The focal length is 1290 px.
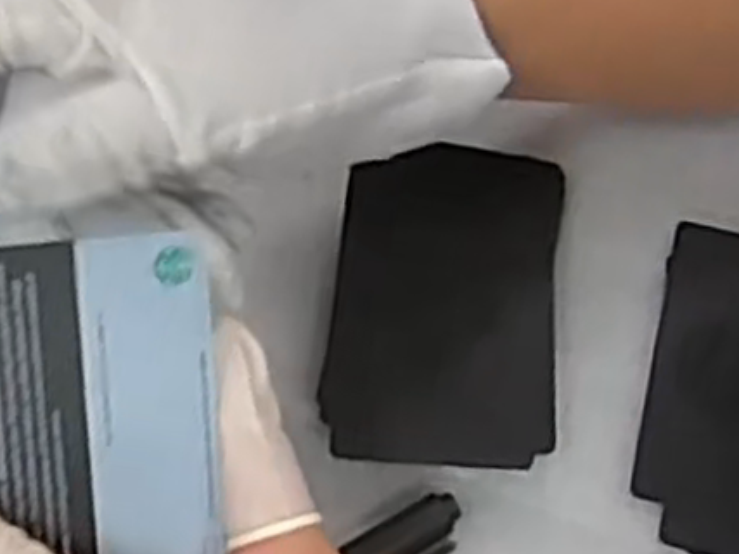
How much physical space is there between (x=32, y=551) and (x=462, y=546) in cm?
14.0

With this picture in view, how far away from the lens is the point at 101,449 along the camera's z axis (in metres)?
0.260

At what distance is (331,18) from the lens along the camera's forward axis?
0.287m

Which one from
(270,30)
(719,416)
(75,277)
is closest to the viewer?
(75,277)

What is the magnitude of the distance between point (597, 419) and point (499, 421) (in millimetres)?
35

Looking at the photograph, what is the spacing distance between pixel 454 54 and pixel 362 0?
1.04 inches

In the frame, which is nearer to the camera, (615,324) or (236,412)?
(236,412)

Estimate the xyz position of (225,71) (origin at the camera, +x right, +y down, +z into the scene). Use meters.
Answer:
(-0.030, -0.044, 0.278)

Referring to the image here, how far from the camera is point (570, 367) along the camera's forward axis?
14.36 inches

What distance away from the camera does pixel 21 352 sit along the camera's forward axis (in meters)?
0.251

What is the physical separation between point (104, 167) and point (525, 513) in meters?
0.150

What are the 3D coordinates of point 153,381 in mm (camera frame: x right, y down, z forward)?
(-43, 21, 264)

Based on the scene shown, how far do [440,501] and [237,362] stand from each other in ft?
0.293

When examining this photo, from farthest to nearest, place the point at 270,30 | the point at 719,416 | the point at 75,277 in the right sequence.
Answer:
the point at 719,416, the point at 270,30, the point at 75,277

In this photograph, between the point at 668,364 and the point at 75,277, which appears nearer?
the point at 75,277

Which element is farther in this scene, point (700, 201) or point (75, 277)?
point (700, 201)

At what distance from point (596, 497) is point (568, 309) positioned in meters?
0.056

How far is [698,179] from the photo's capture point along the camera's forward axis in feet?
1.246

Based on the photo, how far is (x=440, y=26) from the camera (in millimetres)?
298

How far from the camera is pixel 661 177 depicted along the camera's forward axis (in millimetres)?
380

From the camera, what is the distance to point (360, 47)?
28.9 centimetres

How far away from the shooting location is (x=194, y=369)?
0.266m

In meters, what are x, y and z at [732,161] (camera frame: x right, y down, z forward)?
(0.110, -0.035, 0.382)
